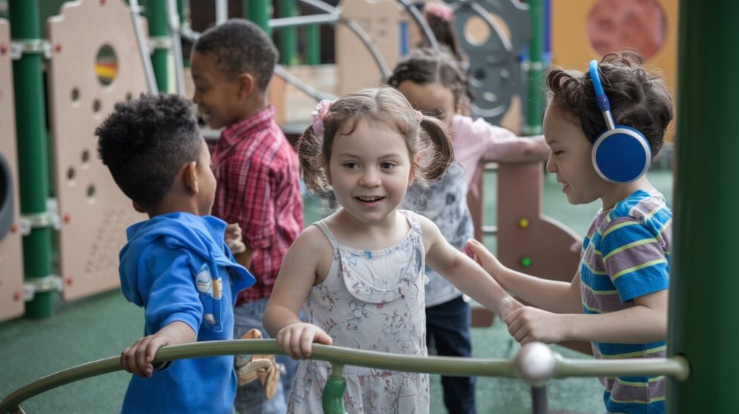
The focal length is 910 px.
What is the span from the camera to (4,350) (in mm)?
3682

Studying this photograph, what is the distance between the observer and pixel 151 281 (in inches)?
70.0

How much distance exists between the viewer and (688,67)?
1051 mm

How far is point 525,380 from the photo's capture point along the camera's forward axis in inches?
39.8

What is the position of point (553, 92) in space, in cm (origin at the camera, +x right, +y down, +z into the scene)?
(33, -21, 165)

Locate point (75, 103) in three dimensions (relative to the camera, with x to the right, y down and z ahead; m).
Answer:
(-1.37, -0.48, 4.25)

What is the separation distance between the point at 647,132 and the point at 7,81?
122 inches

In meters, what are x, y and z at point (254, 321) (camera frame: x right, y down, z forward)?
(-0.32, 0.32, 2.53)

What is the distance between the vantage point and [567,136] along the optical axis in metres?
1.60

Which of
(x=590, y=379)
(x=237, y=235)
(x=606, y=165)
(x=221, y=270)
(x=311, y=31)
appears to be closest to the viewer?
(x=606, y=165)

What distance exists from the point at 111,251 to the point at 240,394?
7.33ft

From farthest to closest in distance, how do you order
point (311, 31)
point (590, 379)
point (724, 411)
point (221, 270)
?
point (311, 31), point (590, 379), point (221, 270), point (724, 411)

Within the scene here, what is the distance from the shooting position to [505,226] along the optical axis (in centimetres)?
348

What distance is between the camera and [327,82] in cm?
939

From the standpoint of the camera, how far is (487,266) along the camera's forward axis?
1.82 m

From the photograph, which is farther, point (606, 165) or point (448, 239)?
point (448, 239)

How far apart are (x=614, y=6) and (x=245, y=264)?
907 centimetres

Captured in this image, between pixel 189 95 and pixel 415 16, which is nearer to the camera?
pixel 415 16

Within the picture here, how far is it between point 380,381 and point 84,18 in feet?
10.3

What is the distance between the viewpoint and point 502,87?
7584mm

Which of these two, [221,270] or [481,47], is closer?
[221,270]

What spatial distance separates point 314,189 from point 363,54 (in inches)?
228

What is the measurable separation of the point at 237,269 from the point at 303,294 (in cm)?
37
